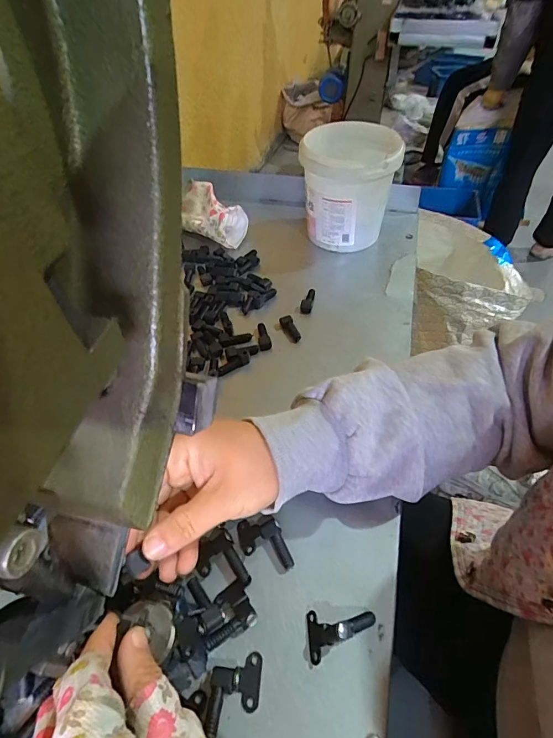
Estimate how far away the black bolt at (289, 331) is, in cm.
44.9
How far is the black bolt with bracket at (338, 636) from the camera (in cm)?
25.6
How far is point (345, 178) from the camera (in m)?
0.481
